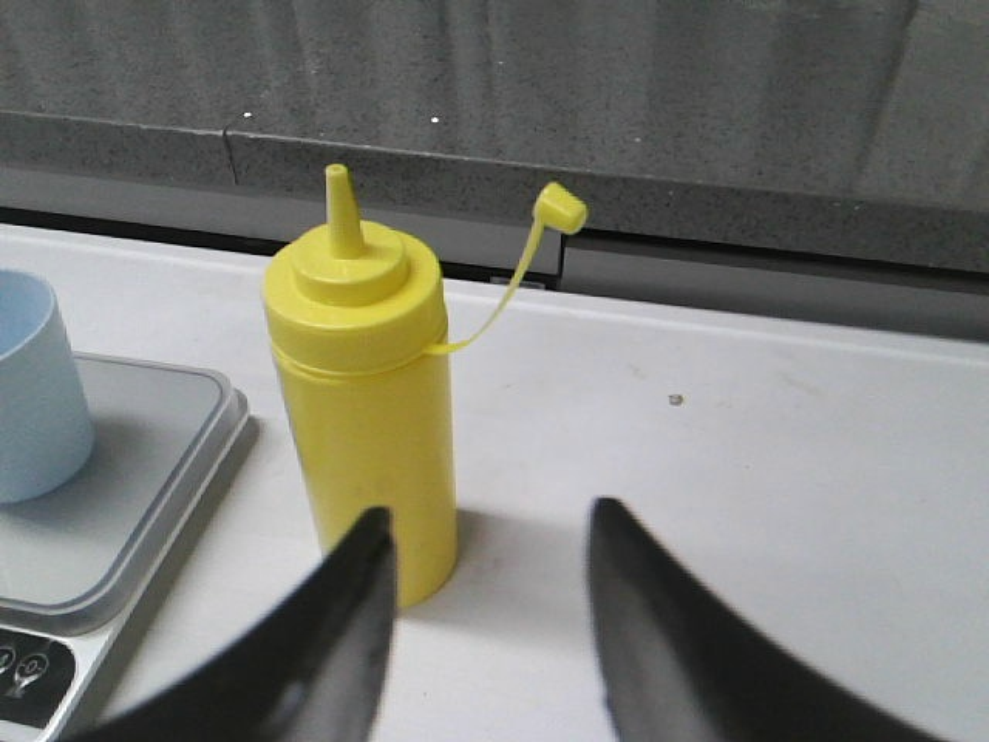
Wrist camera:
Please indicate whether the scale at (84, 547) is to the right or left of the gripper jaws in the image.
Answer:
left
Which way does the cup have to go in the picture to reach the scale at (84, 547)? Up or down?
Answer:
down
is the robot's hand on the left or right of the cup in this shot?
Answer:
right
